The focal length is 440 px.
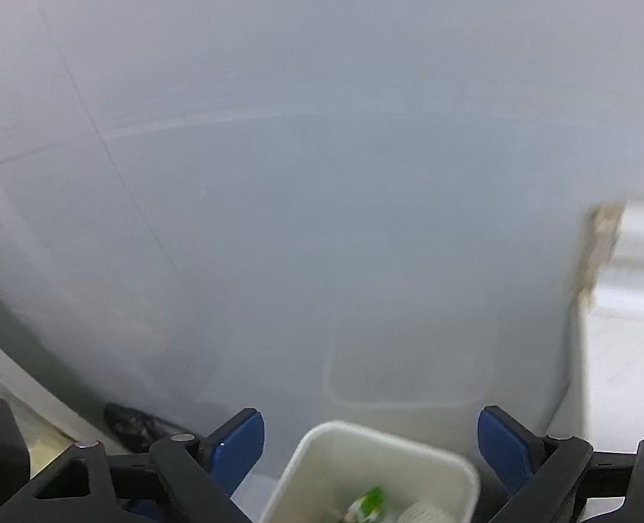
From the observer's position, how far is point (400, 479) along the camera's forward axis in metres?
0.458

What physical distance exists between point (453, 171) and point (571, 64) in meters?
0.082

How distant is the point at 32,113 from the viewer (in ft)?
0.886

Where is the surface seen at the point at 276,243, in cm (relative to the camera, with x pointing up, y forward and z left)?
(1.2, 29.5, 3.1)

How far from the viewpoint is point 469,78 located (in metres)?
0.177

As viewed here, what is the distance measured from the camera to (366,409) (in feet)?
1.396

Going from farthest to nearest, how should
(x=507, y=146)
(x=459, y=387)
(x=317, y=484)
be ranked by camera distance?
(x=317, y=484) > (x=459, y=387) > (x=507, y=146)

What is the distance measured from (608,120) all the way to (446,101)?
0.076m

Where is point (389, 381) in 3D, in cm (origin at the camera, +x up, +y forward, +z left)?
(-10.5, 37.4, -5.9)

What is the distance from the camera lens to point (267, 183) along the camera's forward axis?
25.9 cm

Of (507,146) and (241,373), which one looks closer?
(507,146)

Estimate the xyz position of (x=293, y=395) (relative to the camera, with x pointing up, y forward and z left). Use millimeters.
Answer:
(-142, 457, 33)

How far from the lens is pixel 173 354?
1.597 feet

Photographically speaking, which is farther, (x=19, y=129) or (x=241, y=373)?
(x=241, y=373)

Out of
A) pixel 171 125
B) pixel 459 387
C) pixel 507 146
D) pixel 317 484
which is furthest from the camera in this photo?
pixel 317 484

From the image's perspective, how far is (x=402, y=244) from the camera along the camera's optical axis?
0.853 feet

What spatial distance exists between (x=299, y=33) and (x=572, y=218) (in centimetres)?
16.6

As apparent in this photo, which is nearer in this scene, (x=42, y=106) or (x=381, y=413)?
(x=42, y=106)

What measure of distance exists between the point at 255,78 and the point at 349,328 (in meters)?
0.201

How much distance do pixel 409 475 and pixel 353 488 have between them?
7.9cm

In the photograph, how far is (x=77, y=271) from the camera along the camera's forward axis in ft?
1.372

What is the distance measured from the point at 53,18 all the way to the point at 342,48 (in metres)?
0.186

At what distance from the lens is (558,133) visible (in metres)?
0.179
